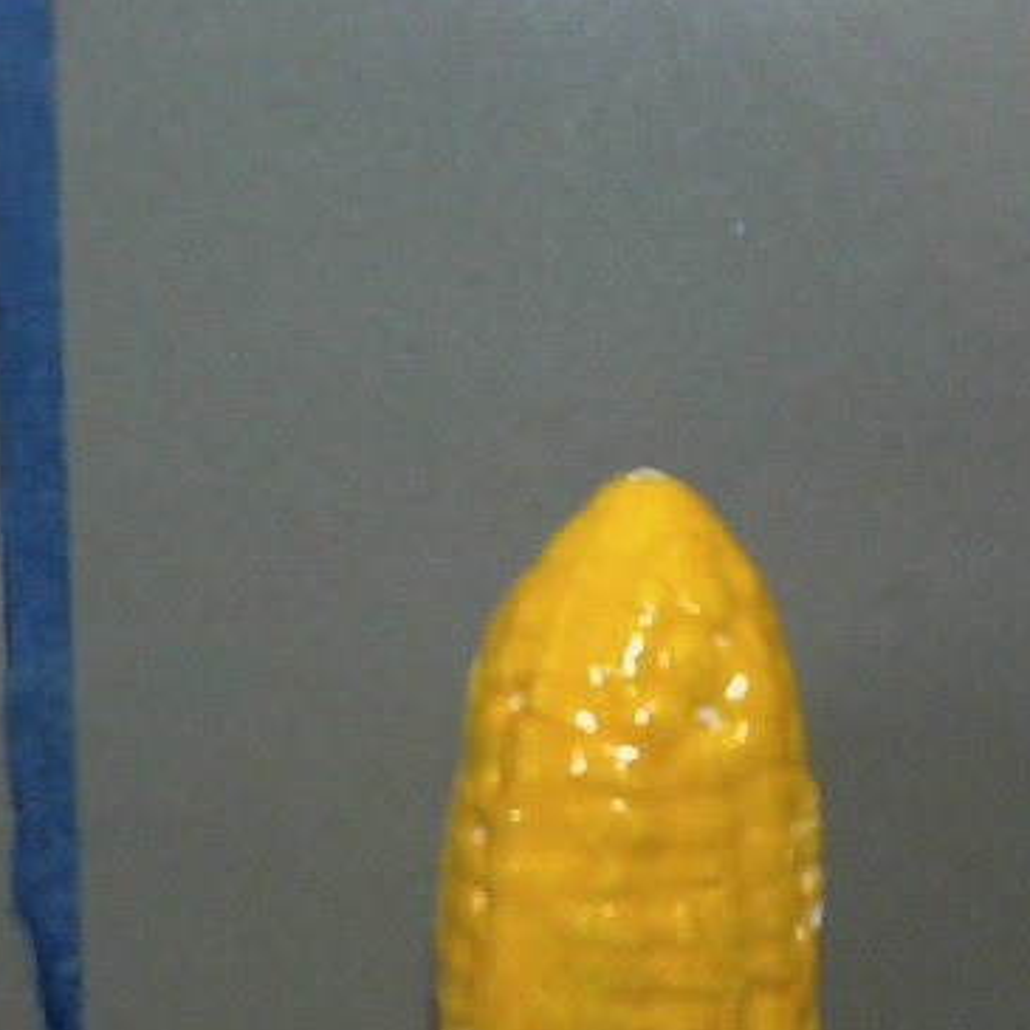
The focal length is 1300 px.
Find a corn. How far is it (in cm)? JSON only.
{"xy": [630, 876], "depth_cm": 11.9}
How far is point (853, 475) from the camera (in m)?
0.17
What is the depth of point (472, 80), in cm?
17.5
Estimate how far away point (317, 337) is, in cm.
17.6
